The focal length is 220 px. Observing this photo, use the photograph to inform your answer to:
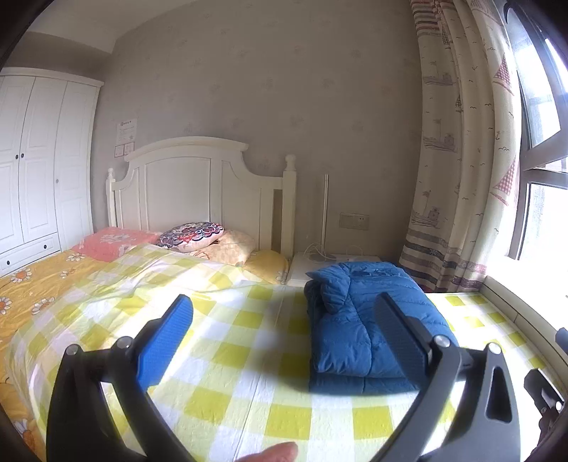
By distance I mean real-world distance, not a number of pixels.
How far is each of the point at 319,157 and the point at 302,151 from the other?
0.100 m

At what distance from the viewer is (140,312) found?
1.116 ft

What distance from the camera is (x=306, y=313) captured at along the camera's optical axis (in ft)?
1.529

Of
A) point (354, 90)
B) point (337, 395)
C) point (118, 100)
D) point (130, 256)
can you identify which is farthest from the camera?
point (118, 100)

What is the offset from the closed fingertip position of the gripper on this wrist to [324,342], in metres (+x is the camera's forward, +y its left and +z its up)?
(0.111, -0.051, -0.095)

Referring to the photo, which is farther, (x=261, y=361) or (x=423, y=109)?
(x=423, y=109)

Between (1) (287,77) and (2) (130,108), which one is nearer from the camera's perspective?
(1) (287,77)

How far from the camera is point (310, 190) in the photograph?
3.993 ft

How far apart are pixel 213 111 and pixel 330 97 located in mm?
720

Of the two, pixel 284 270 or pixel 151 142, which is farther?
pixel 151 142

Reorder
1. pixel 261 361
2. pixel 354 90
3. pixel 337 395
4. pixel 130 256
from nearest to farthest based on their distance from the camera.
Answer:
pixel 337 395, pixel 261 361, pixel 130 256, pixel 354 90

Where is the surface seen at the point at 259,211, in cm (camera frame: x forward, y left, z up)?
(125.3, 13.1, 13.6)

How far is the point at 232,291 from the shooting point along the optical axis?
53.8 cm

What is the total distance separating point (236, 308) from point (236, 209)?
873 millimetres

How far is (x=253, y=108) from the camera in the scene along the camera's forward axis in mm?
1147

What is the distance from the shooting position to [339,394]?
252mm

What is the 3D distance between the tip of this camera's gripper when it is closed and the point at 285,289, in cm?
45.1

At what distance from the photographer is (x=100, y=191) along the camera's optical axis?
145.2 cm

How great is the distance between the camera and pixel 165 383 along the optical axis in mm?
245

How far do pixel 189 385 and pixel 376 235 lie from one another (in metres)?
1.217

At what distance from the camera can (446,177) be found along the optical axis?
77.1cm

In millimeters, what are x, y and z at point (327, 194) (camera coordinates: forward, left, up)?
(1134, -235, 215)

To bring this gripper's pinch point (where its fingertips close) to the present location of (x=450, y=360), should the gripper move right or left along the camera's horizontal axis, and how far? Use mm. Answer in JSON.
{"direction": "right", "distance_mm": 59}

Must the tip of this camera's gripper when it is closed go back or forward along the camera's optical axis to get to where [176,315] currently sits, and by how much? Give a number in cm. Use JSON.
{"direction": "back", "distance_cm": 3.7}

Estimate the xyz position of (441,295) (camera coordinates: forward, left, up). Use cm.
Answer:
(52.9, -48.8, -18.4)

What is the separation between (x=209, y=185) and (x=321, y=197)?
0.662 metres

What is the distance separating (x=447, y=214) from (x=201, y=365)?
3.436 ft
